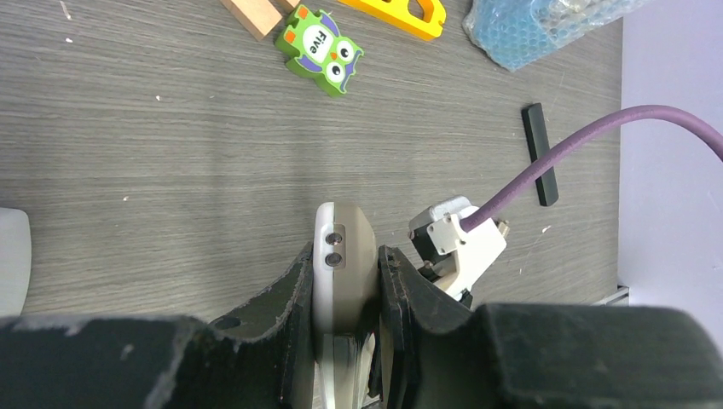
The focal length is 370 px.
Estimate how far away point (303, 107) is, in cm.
32.0
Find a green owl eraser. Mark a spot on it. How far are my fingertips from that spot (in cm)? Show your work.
Where the fingertips would meet: at (353, 251), depth ~ 14.9 cm
Green owl eraser: at (325, 54), depth ~ 31.0 cm
Ahead = object depth - fingertip depth = 31.0 - 14.9 = 16.1 cm
Right of the fingertips ~ -2.7 cm
Down from the fingertips ~ -14.5 cm
Total distance = sqrt(ahead**2 + right**2 + down**2) = sqrt(16.1**2 + (-2.7)**2 + (-14.5)**2) = 21.8 cm
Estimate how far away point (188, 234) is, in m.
0.269
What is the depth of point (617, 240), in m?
0.734
